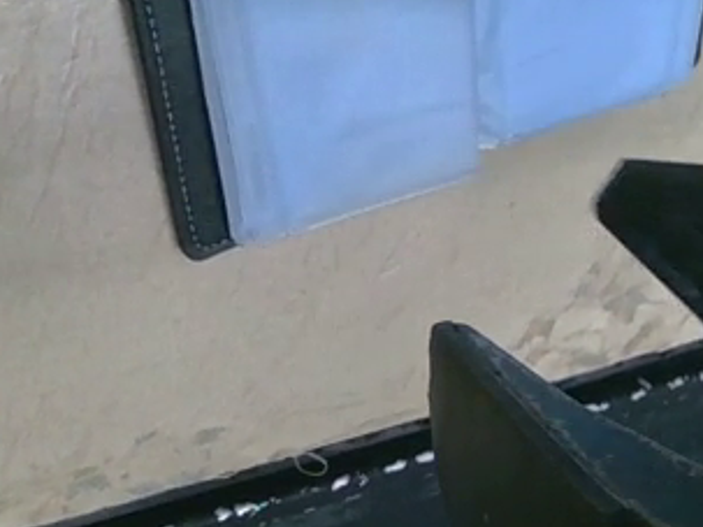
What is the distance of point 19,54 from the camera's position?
0.636ft

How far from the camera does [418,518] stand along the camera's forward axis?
35.8cm

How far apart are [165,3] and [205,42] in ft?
0.040

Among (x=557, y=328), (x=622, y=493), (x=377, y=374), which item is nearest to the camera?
(x=622, y=493)

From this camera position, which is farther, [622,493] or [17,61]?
[17,61]

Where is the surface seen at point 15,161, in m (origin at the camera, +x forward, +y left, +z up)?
(0.207, 0.072, 0.022)

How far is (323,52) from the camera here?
0.720 ft

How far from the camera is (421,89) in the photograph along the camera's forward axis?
0.238 m

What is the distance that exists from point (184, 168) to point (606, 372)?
208 mm

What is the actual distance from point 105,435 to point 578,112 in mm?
153

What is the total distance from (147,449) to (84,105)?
0.363 feet

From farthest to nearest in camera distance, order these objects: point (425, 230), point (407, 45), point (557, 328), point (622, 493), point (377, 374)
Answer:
1. point (557, 328)
2. point (377, 374)
3. point (425, 230)
4. point (407, 45)
5. point (622, 493)

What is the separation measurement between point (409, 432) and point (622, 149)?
11.3 cm

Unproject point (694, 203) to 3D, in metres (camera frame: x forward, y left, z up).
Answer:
(0.168, -0.055, 0.010)

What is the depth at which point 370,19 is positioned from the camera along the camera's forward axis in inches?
8.69

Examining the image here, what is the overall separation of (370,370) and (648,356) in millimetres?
127

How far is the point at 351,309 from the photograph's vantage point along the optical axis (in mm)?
288

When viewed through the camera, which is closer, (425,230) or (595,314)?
(425,230)

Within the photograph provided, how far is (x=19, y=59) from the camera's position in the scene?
0.639 feet

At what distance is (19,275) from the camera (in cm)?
22.5

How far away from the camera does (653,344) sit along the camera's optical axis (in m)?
0.380

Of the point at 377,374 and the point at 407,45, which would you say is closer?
the point at 407,45

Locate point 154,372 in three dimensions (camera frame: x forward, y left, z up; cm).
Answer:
(26.4, 5.3, -2.9)
